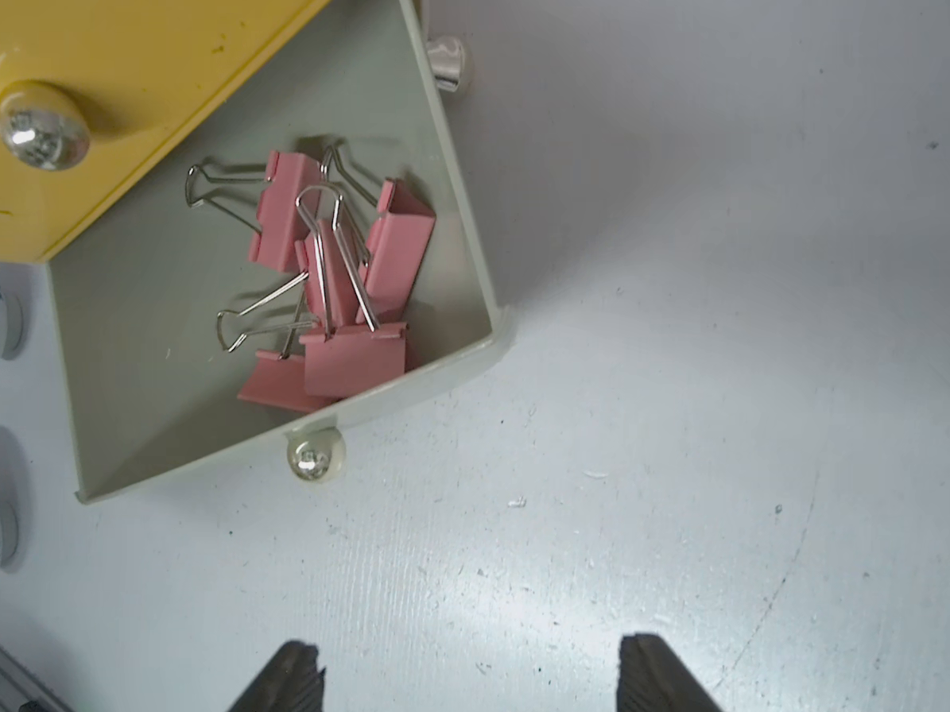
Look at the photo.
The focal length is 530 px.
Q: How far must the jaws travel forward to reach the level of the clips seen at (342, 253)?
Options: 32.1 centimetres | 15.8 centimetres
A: 15.8 centimetres
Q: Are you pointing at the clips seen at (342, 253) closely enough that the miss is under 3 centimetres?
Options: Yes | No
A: No
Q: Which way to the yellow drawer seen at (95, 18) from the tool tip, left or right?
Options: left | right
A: left
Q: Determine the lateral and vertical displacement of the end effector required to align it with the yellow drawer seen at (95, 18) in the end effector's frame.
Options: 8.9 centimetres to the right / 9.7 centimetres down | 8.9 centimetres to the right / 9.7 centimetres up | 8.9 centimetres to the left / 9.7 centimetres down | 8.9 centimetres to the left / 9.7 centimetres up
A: 8.9 centimetres to the left / 9.7 centimetres up
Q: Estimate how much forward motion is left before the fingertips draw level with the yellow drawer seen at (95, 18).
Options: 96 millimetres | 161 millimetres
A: 96 millimetres
